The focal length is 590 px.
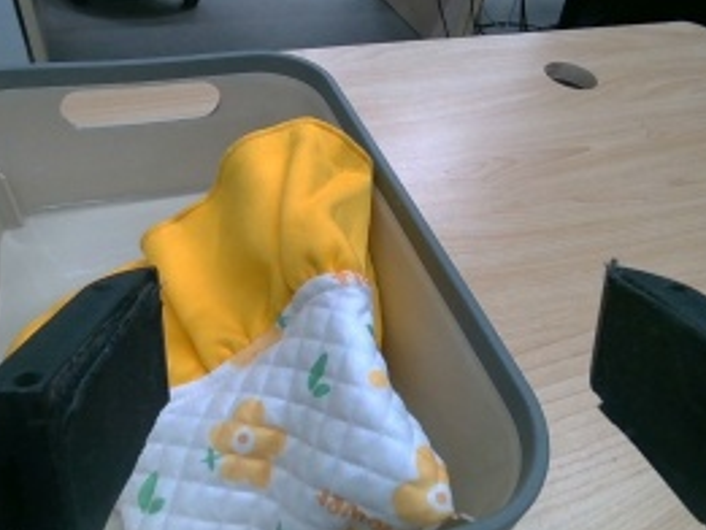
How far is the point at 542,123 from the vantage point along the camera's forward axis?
48.4cm

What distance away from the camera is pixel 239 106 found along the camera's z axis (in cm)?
32.9

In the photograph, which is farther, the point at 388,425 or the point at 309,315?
the point at 309,315

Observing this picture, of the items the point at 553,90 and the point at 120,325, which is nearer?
the point at 120,325

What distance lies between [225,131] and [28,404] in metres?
0.295

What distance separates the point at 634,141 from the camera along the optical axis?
484mm

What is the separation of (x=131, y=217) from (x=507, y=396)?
23.8cm

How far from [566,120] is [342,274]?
36.0 centimetres

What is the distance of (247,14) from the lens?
1.798 meters

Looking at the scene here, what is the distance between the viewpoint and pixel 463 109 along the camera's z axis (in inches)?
18.99

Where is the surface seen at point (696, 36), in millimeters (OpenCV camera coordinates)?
(378, -252, 666)

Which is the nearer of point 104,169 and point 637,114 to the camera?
point 104,169

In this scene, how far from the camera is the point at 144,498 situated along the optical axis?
0.207 meters

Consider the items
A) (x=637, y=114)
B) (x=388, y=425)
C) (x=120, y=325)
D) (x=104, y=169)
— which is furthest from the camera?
(x=637, y=114)

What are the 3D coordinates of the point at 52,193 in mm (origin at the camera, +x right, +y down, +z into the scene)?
(-170, -41, 321)

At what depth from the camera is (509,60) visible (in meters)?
0.554

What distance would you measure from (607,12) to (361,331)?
155.6 centimetres

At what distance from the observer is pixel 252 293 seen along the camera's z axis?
23.5 centimetres

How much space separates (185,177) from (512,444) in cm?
24.4

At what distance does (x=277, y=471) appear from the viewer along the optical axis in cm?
20.2

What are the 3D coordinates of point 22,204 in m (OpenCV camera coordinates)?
(-0.184, -0.034, 0.315)

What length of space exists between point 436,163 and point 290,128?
199 mm

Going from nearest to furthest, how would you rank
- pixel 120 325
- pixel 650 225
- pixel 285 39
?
1. pixel 120 325
2. pixel 650 225
3. pixel 285 39
